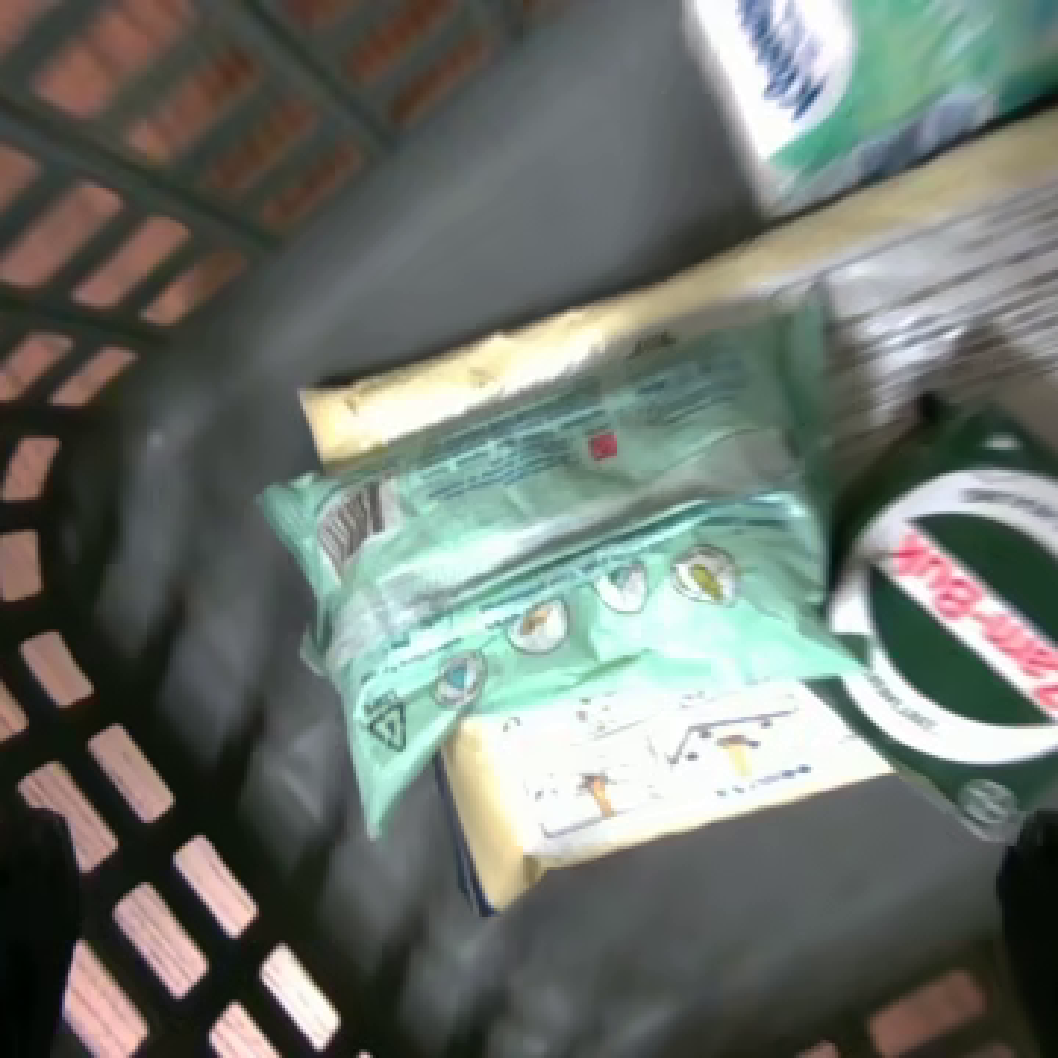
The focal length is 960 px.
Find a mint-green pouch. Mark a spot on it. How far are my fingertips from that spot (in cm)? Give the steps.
Where the fingertips would meet: at (520, 869), depth ~ 9.5 cm
Mint-green pouch: at (565, 553), depth ~ 17.6 cm
Ahead = object depth - fingertip depth = 17.6 - 9.5 = 8.1 cm
Right of the fingertips ~ 0.8 cm
Down from the fingertips ~ -3.0 cm
Distance = sqrt(ahead**2 + right**2 + down**2) = sqrt(8.1**2 + 0.8**2 + (-3.0)**2) = 8.7 cm
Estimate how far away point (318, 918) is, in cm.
25.5
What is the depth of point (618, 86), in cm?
21.7
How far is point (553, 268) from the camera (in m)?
0.23
